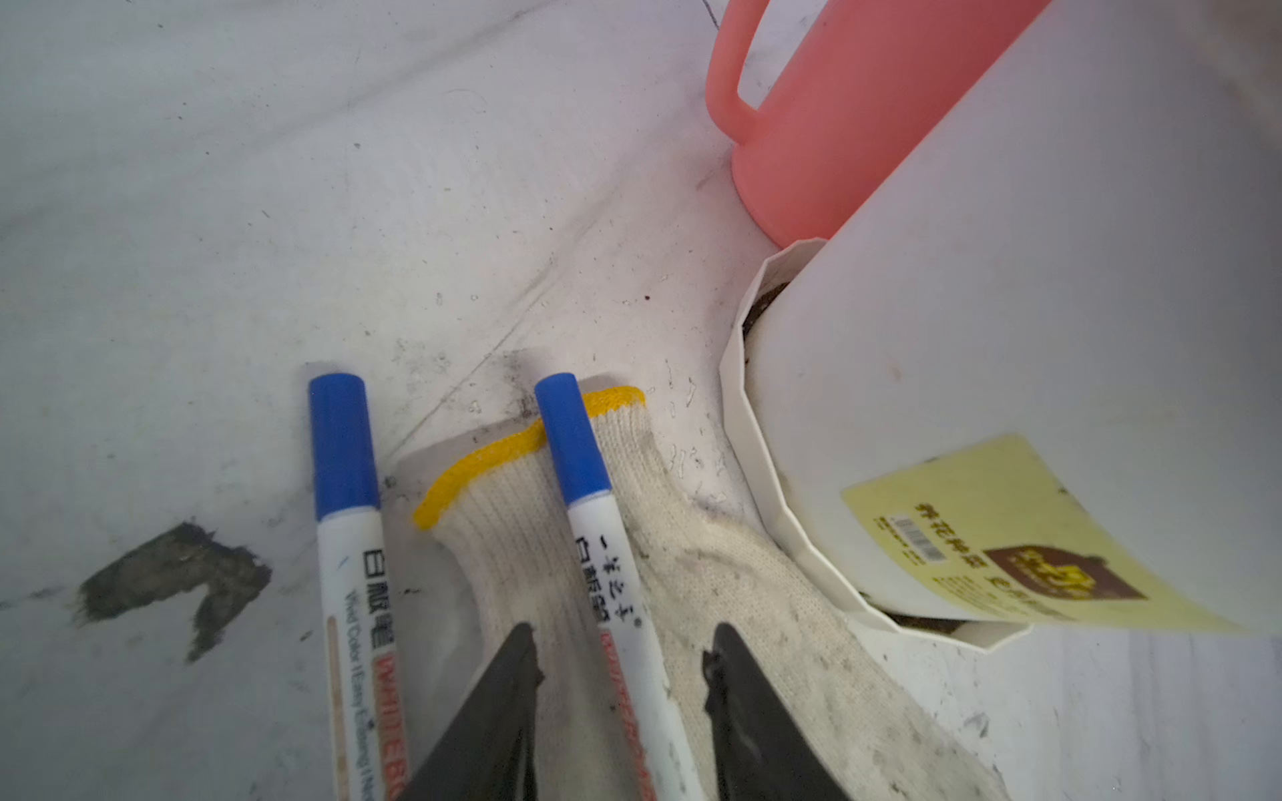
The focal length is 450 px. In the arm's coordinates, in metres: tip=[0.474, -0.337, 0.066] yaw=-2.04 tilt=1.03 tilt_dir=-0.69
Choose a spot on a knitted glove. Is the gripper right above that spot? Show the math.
Knitted glove: pixel (514, 528)
Going straight down, the gripper lands at: (600, 657)
Error right in the image ≈ -0.023 m
Error up in the image ≈ 0.029 m
Image right, in the arm's axes = (cos(yaw), sin(yaw)) = (cos(-2.04), sin(-2.04)) = (-0.452, -0.892)
Image up, in the arm's axes = (-sin(yaw), cos(yaw)) = (0.892, -0.452)
Move = error right × image right + error up × image up = -0.023 × (-0.452, -0.892) + 0.029 × (0.892, -0.452) = (0.036, 0.007) m
New position = tip + move = (0.474, -0.337) + (0.036, 0.007) = (0.510, -0.330) m
Length of the move = √(0.036² + 0.007²) = 0.037 m
Lined up (within 0.02 m)? 0.037 ≥ 0.02, so no
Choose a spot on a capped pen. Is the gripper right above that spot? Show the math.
Capped pen: pixel (611, 554)
Going straight down, the gripper lands at: (600, 657)
Error right in the image ≈ 0.001 m
Error up in the image ≈ 0.022 m
Image right, in the arm's axes = (cos(yaw), sin(yaw)) = (cos(-2.04), sin(-2.04)) = (-0.452, -0.892)
Image up, in the arm's axes = (-sin(yaw), cos(yaw)) = (0.892, -0.452)
Move = error right × image right + error up × image up = 0.001 × (-0.452, -0.892) + 0.022 × (0.892, -0.452) = (0.019, -0.011) m
New position = tip + move = (0.474, -0.337) + (0.019, -0.011) = (0.493, -0.348) m
Length of the move = √(0.019² + (-0.011)²) = 0.022 m
Lined up (within 0.02 m)? 0.022 ≥ 0.02, so no
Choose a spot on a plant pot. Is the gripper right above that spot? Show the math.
Plant pot: pixel (970, 348)
Going straight down, the gripper lands at: (600, 657)
Error right in the image ≈ 0.056 m
Error up in the image ≈ 0.050 m
Image right, in the arm's axes = (cos(yaw), sin(yaw)) = (cos(-2.04), sin(-2.04)) = (-0.452, -0.892)
Image up, in the arm's axes = (-sin(yaw), cos(yaw)) = (0.892, -0.452)
Move = error right × image right + error up × image up = 0.056 × (-0.452, -0.892) + 0.050 × (0.892, -0.452) = (0.019, -0.073) m
New position = tip + move = (0.474, -0.337) + (0.019, -0.073) = (0.493, -0.410) m
Length of the move = √(0.019² + (-0.073)²) = 0.075 m
Lined up (within 0.02 m)? 0.075 ≥ 0.02, so no
